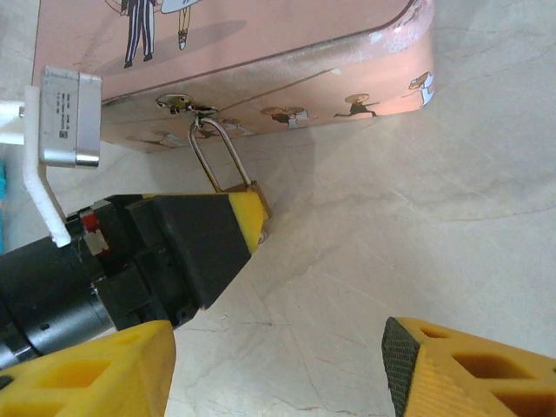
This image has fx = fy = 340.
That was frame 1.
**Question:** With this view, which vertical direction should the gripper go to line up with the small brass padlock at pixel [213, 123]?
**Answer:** Up

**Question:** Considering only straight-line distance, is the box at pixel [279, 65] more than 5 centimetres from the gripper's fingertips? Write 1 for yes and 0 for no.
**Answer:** 1

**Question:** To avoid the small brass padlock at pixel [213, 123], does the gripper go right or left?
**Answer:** Right

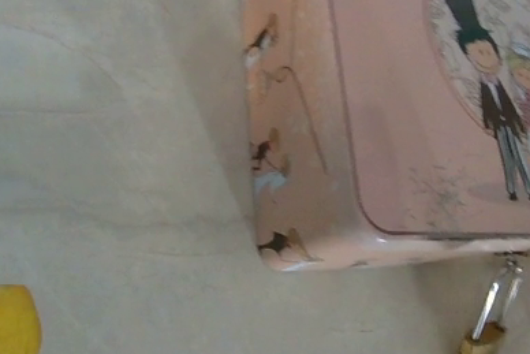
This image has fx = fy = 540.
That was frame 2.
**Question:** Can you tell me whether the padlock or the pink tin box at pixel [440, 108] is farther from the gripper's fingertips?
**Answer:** The padlock

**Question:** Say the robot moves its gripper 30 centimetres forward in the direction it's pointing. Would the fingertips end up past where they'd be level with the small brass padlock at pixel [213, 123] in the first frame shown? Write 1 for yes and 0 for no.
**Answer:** 1

